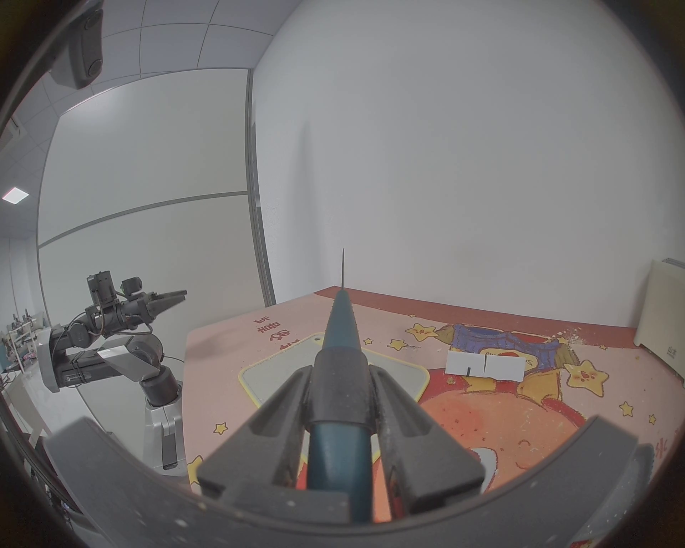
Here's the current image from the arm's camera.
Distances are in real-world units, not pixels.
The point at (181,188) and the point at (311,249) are 61.7 centimeters apart.
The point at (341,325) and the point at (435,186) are 48.4 centimeters apart.
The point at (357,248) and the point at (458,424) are 60.4 centimeters apart.
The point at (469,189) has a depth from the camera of 36.8 centimeters.
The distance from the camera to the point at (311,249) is 91.7 centimeters.
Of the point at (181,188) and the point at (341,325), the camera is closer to the point at (341,325).
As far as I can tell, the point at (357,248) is 68.8 centimeters from the camera.
